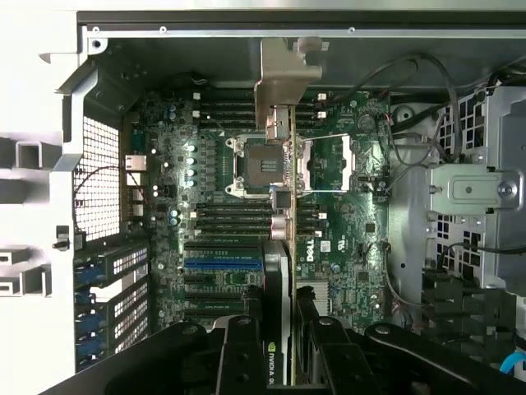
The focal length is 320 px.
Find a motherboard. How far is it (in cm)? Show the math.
Pixel: (207, 191)
Endpoints: (129, 209), (387, 210)
Span in pixels = sqrt((387 - 129)^2 + (210 - 209)^2) = 258 px
Actual span: about 30.4 cm
Depth = focal length * actual span / span in pixels = 320 * 30.4 / 258 = 37.7 cm
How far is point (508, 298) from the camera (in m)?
0.305
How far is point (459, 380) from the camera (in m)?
0.079
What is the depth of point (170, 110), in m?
0.381
